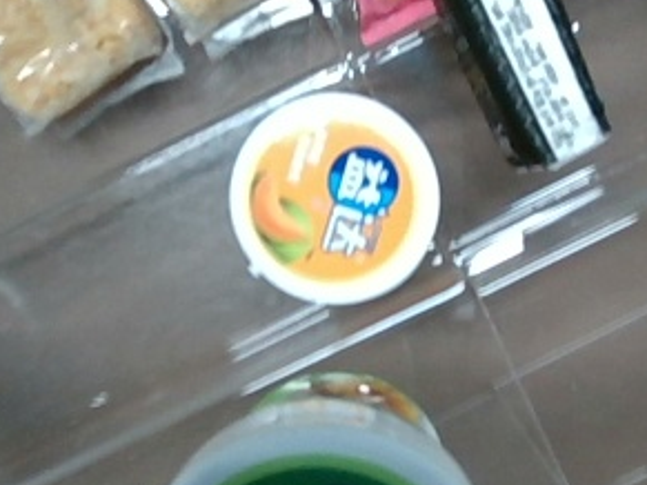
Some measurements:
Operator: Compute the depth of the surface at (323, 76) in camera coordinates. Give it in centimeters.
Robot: I'd estimate 38.6 centimeters.
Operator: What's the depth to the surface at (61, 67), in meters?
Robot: It's roughly 0.344 meters from the lens.
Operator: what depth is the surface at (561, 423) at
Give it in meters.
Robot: Around 0.393 meters.
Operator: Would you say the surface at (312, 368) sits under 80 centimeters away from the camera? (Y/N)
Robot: Y
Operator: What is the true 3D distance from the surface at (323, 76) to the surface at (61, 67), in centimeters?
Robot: Just about 11.0 centimeters.
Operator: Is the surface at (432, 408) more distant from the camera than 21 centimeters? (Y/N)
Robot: Y
